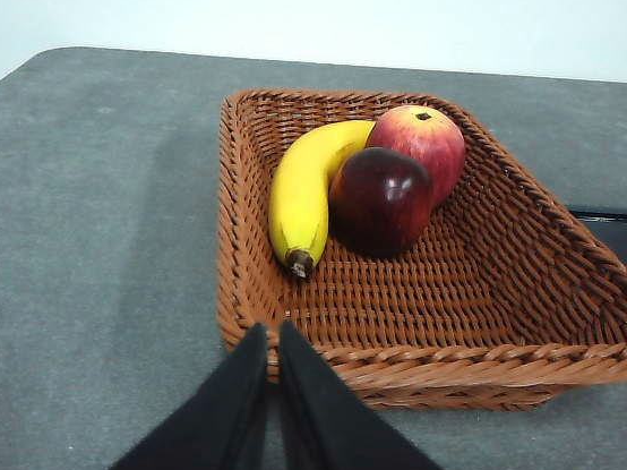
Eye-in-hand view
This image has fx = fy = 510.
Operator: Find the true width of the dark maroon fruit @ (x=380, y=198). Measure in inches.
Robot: Around 2.3 in, I'd say.
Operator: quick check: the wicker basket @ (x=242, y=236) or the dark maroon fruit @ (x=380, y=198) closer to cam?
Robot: The wicker basket sits closer.
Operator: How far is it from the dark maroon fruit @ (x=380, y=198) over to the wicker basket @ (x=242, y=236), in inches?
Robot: About 3.9 in.
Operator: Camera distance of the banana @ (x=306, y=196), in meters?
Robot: 0.308 m.
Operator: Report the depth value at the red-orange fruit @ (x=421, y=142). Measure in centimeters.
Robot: The depth is 33.7 cm.
